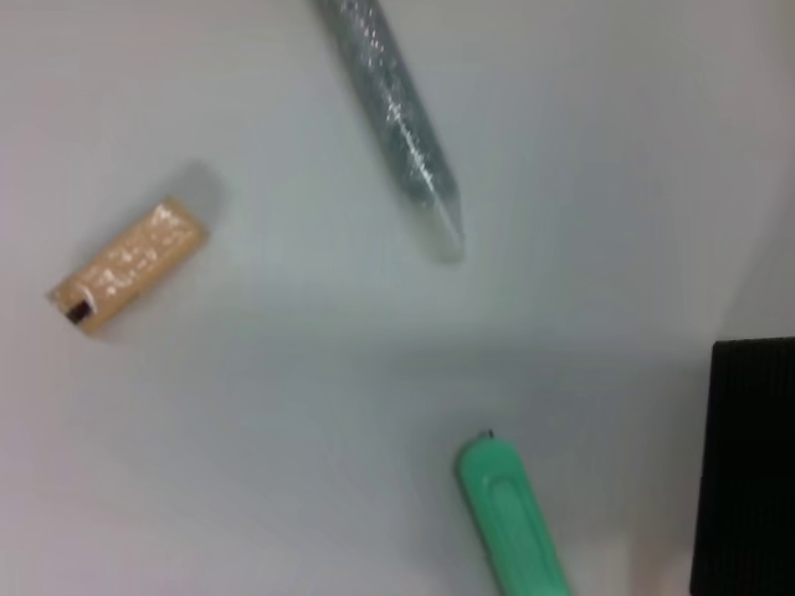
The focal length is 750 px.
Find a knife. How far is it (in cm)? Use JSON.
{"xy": [512, 528], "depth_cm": 18.1}
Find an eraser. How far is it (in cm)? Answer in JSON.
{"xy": [126, 266], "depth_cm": 15.2}
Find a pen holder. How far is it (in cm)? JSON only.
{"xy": [745, 472], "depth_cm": 19.3}
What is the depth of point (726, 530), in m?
0.196
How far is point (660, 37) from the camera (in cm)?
21.9
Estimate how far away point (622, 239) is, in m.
0.209
